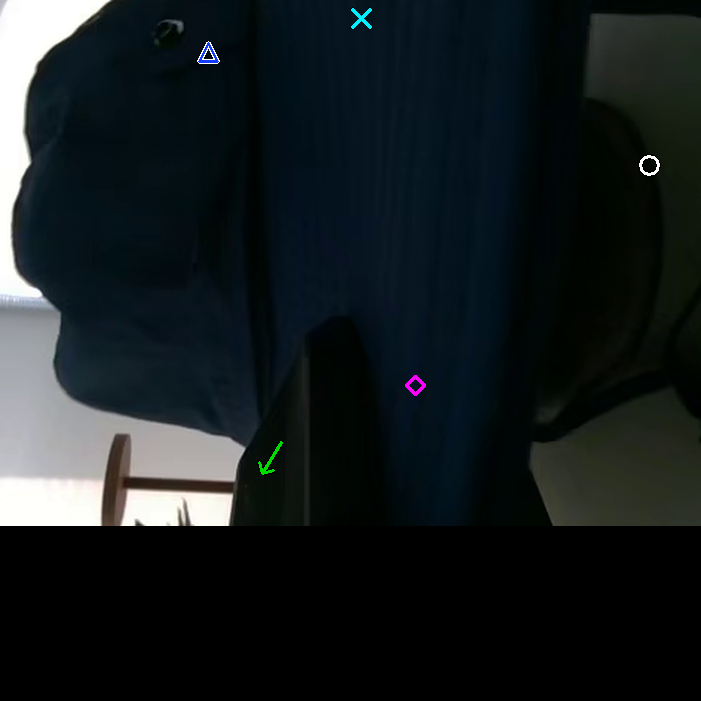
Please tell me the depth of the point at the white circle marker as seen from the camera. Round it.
0.25 meters
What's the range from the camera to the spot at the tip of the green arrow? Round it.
0.07 meters
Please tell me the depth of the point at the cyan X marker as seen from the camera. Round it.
0.09 meters
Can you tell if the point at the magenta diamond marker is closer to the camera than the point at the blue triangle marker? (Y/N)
Y
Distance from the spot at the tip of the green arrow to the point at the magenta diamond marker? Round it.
0.02 meters
